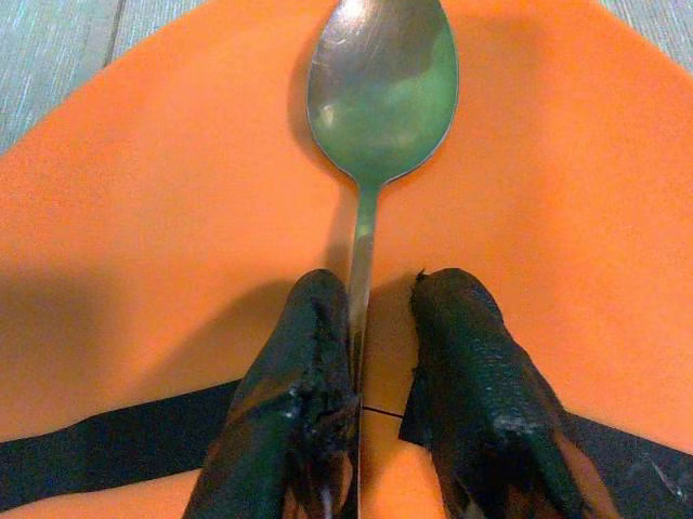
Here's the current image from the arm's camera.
From where the picture was taken, the spot at x=30, y=455 is about 9.7 cm away.
Between the metal spoon at x=381, y=81 and the spot at x=611, y=42, the distance is 6.7 cm.
In camera coordinates, the spot at x=28, y=106 has a depth of 13.2 cm.
The metal spoon at x=381, y=81 sits 11.1 cm from the camera.
The spot at x=142, y=435 has a depth from the camera of 9.6 cm.
The distance from the spot at x=30, y=455 to the spot at x=624, y=146 is 16.2 cm.
The real-world distance between the spot at x=230, y=173 and the spot at x=206, y=356 is approximately 4.8 cm.
In camera coordinates, the spot at x=230, y=173 has a depth of 11.6 cm.
